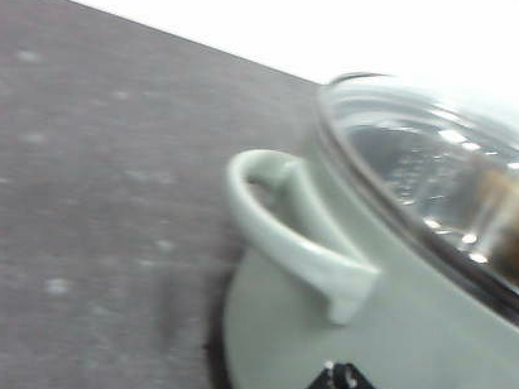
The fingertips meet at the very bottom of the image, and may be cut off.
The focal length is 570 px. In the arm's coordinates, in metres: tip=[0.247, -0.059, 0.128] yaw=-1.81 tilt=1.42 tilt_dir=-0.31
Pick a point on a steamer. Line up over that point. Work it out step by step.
Steamer: pixel (457, 382)
Going straight down, the gripper lands: below the picture
Gap right in the picture ≈ 0.044 m
Gap up in the picture ≈ 0.031 m
Picture right, in the arm's axes = (cos(yaw), sin(yaw)) = (cos(-1.81), sin(-1.81)) = (-0.237, -0.972)
Picture up, in the arm's axes = (-sin(yaw), cos(yaw)) = (0.972, -0.237)
Move = gap right * picture right + gap up * picture up = 0.044 * (-0.237, -0.972) + 0.031 * (0.972, -0.237) = (0.020, -0.050) m
Goal = tip + move = (0.247, -0.059) + (0.020, -0.050) = (0.267, -0.109) m
Distance to move = sqrt(0.020^2 + (-0.050)^2) = 0.054 m
Lined up already (within 0.02 m)? 0.054 >= 0.02, so no
